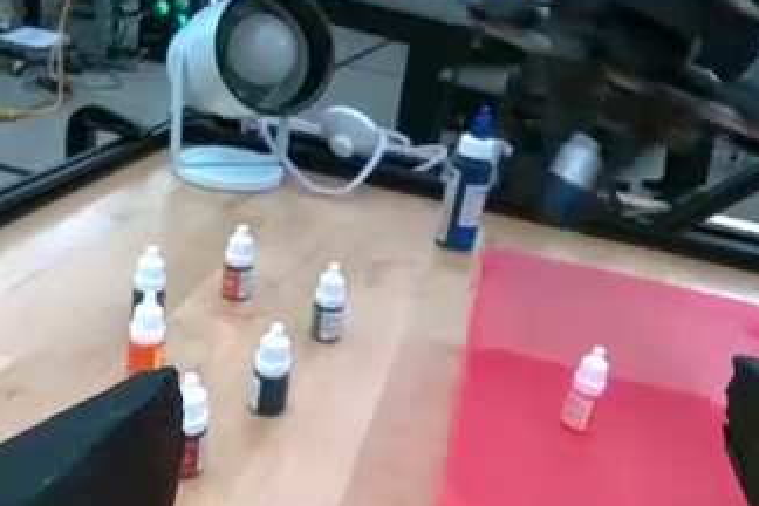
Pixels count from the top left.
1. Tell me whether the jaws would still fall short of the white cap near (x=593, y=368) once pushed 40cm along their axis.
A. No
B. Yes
A
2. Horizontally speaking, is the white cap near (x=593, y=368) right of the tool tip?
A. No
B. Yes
B
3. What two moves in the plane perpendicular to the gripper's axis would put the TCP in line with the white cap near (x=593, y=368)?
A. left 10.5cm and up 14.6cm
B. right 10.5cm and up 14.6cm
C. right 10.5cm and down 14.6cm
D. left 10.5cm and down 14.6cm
C
